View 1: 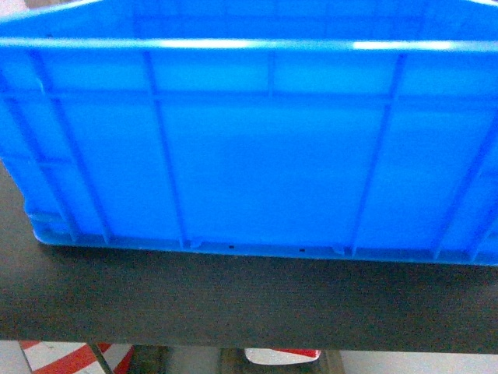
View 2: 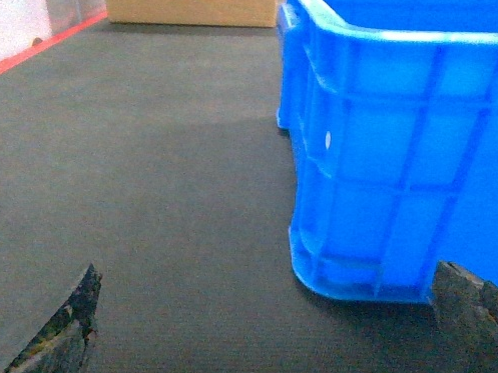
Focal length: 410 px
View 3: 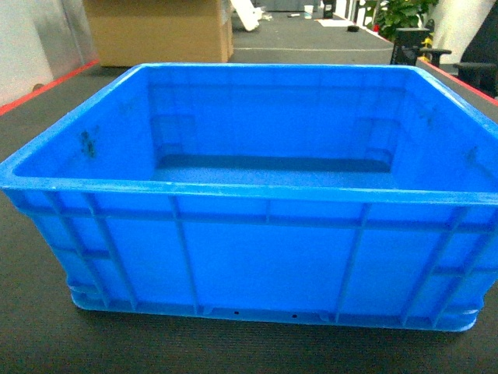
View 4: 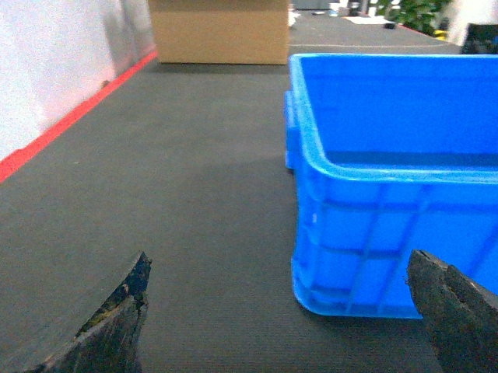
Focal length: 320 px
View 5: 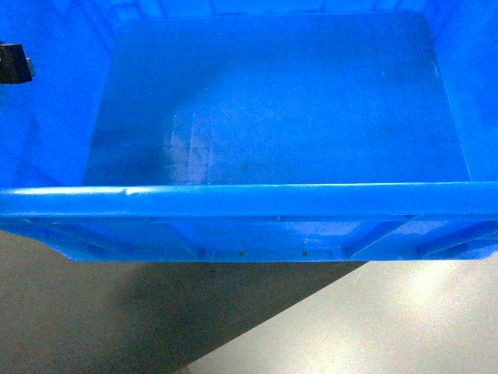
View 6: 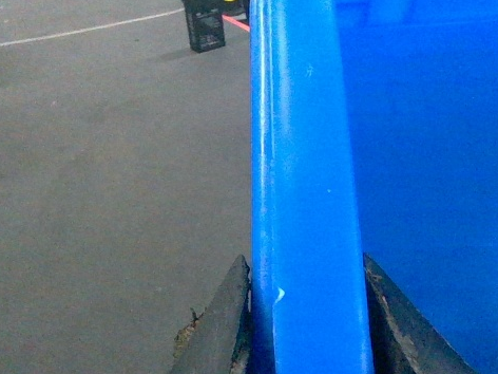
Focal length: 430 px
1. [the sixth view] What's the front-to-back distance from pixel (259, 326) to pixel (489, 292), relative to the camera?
139 mm
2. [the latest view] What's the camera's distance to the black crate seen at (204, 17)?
973 mm
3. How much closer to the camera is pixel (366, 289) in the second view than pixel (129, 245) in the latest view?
226 mm
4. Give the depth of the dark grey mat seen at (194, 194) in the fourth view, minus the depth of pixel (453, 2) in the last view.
206 mm
